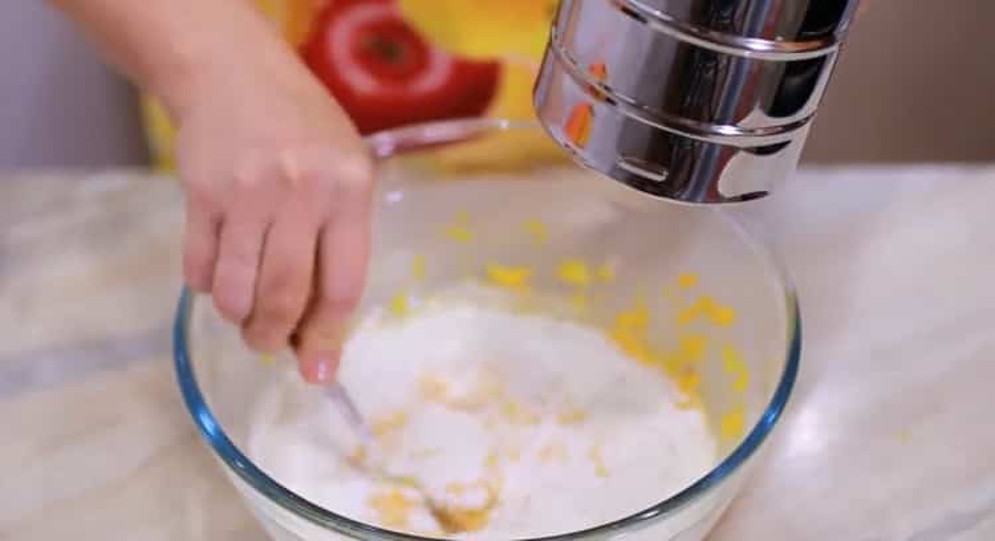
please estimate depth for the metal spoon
The camera is 669 mm from the metal spoon.

